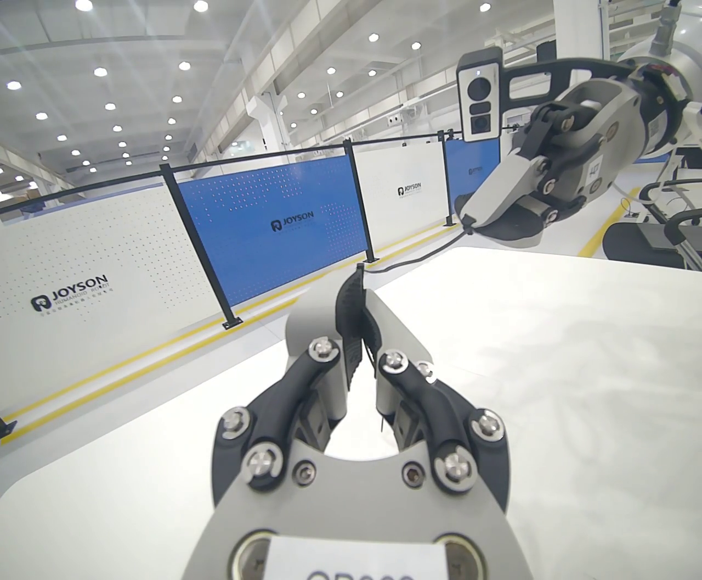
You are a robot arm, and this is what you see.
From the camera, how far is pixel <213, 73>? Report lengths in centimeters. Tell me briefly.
The camera is separated from pixel <213, 73> by 425.9 centimeters.
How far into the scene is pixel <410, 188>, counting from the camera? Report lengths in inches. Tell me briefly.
Relative to the camera, pixel <410, 188> sits at a depth of 116.8 inches.
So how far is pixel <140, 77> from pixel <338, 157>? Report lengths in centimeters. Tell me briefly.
Measured in 3D, the distance from pixel <140, 77> to pixel <338, 157> is 398.6 centimeters.
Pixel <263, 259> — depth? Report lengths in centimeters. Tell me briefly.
The z-distance from the camera to pixel <263, 259> is 216.0 centimeters.
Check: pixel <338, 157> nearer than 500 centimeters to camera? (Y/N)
Y
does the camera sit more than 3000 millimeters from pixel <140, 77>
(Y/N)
Y
